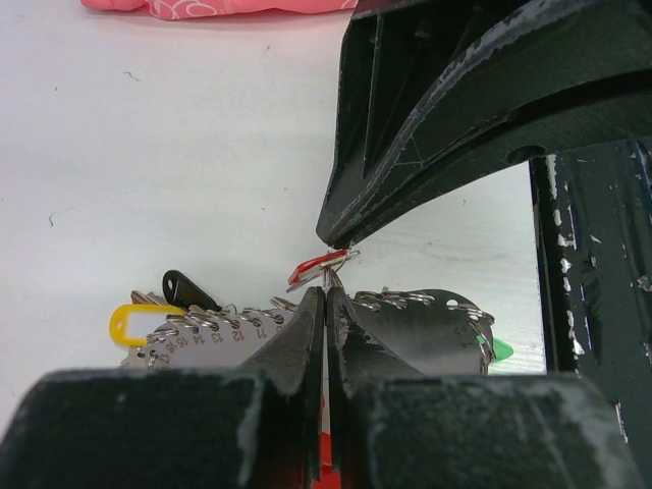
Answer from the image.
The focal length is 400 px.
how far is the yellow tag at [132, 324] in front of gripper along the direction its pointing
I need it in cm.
2.3cm.
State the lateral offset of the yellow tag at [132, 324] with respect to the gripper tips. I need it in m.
0.105m left.
